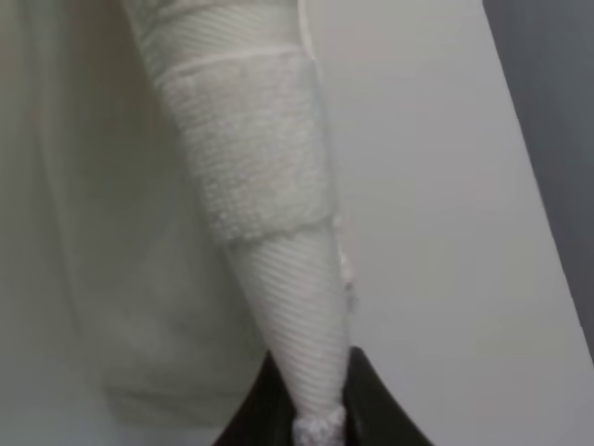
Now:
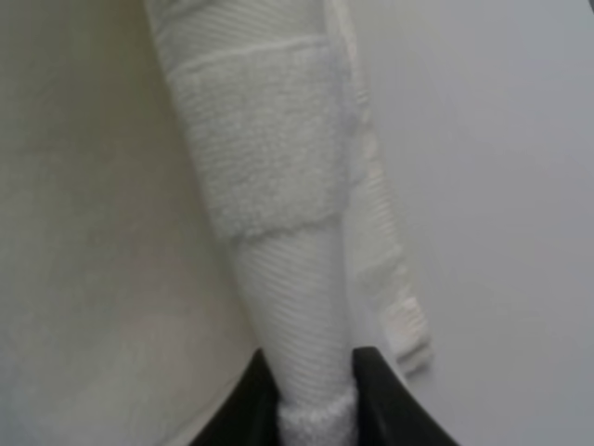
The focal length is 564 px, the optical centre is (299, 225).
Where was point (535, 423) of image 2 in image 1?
[426, 339]
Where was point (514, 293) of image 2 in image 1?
[419, 247]
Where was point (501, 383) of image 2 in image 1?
[404, 307]
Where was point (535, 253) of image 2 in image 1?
[436, 221]
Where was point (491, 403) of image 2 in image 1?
[396, 320]
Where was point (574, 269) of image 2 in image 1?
[463, 236]
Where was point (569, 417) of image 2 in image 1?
[450, 339]
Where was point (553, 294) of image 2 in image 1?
[446, 251]
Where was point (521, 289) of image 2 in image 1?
[424, 245]
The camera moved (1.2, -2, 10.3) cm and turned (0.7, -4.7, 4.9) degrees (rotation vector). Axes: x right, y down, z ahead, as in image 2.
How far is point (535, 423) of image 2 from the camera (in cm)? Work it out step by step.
Match in image 1: (426, 339)
Lens distortion: small
Corrected for the turn = (426, 339) rotated by (-0.7, 4.7, -4.9) degrees = (486, 335)
Parallax in y = 335 − 423 = -88 px
Pixels from centre = 335 − 225 = 110 px
Depth = (focal length × move down − pixels from centre × move ahead) / parallax = (564 × (-2) − 110 × 10.3) / (-88) = (-1128 − 1133) / (-88) = -2261 / (-88) = 25.7 cm
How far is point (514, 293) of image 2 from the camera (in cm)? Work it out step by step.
Match in image 1: (419, 247)
Lens distortion: small
Corrected for the turn = (419, 247) rotated by (-0.7, 4.7, -4.9) degrees = (470, 242)
Parallax in y = 242 − 293 = -51 px
Pixels from centre = 242 − 225 = 17 px
Depth = (focal length × move down − pixels from centre × move ahead) / parallax = (564 × (-2) − 17 × 10.3) / (-51) = (-1128 − 175.1) / (-51) = -1303.1 / (-51) = 25.6 cm
